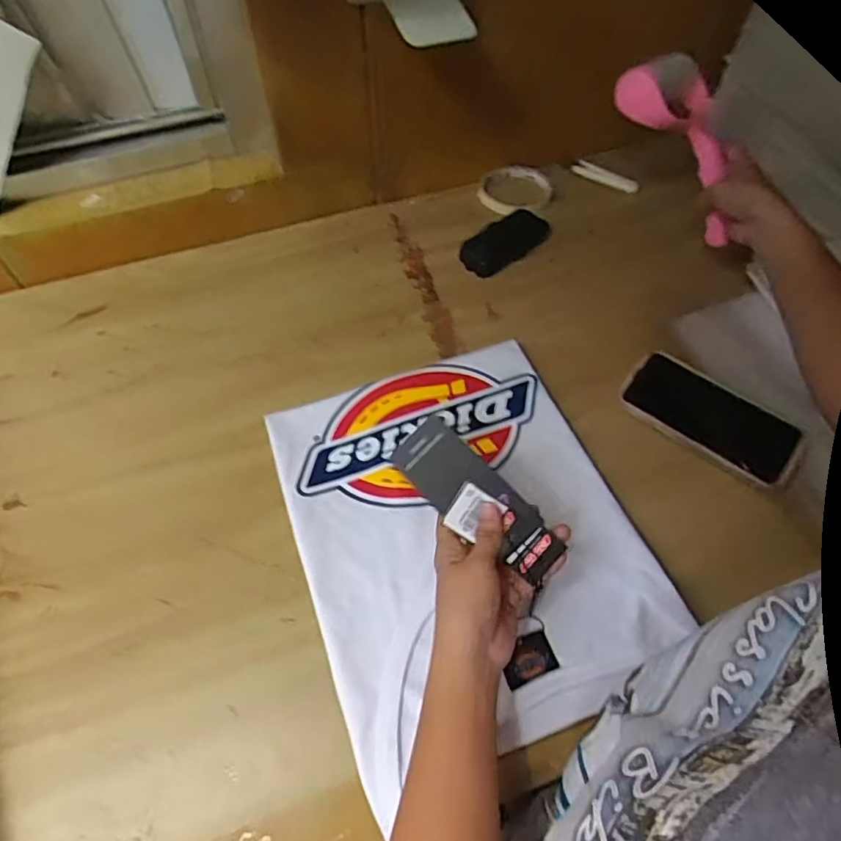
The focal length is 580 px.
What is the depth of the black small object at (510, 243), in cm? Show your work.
Edge pixels: (464, 267), (545, 220)
Physical size: about 10.8 cm
Size in the image = sqrt((545 - 464)^2 + (267 - 220)^2) = 94 px
Depth = focal length * physical size / size in the image = 580 * 10.8 / 94 = 66.6 cm
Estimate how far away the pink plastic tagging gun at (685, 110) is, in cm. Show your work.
Edge pixels: (619, 77), (729, 243)
Physical size: about 19.2 cm
Size in the image = sqrt((729 - 619)^2 + (243 - 77)^2) = 199 px
Depth = focal length * physical size / size in the image = 580 * 19.2 / 199 = 56.0 cm
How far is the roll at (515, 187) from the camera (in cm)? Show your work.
Edge pixels: (477, 195), (551, 185)
Physical size: about 9.3 cm
Size in the image = sqrt((551 - 477)^2 + (195 - 185)^2) = 75 px
Depth = focal length * physical size / size in the image = 580 * 9.3 / 75 = 71.9 cm
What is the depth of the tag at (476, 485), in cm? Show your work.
Edge pixels: (406, 437), (549, 572)
Physical size: about 13.9 cm
Size in the image = sqrt((549 - 406)^2 + (572 - 437)^2) = 197 px
Depth = focal length * physical size / size in the image = 580 * 13.9 / 197 = 40.9 cm
